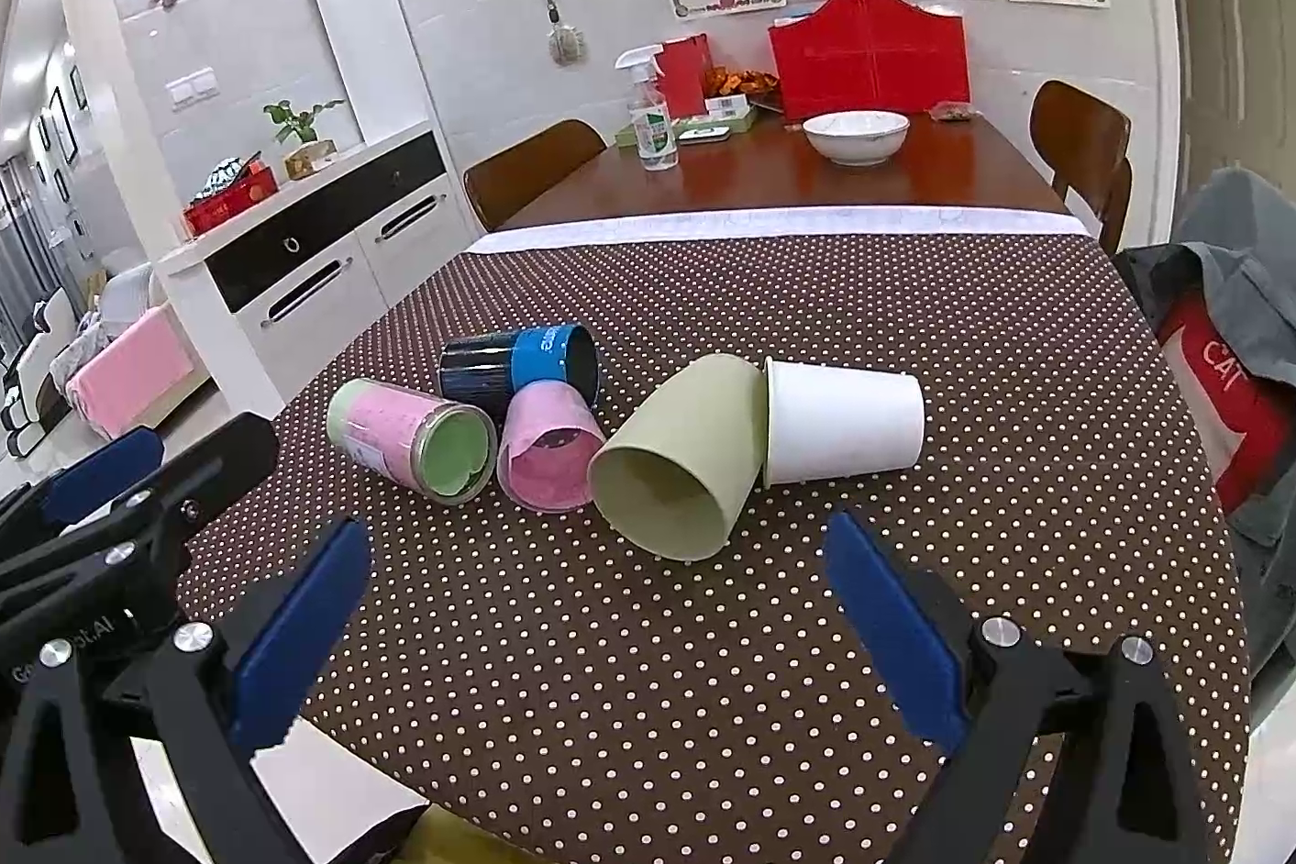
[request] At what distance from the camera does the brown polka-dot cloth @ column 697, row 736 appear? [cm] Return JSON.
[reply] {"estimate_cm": 20.4}
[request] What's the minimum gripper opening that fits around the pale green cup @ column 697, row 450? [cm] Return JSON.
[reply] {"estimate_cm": 7.1}
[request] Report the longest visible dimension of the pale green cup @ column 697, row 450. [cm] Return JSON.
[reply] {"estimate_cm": 11.9}
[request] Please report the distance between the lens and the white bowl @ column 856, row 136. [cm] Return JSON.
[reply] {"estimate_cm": 69.3}
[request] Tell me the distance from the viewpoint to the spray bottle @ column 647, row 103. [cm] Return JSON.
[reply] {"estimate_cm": 89.7}
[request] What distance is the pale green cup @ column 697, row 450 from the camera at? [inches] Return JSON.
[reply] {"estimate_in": 10.2}
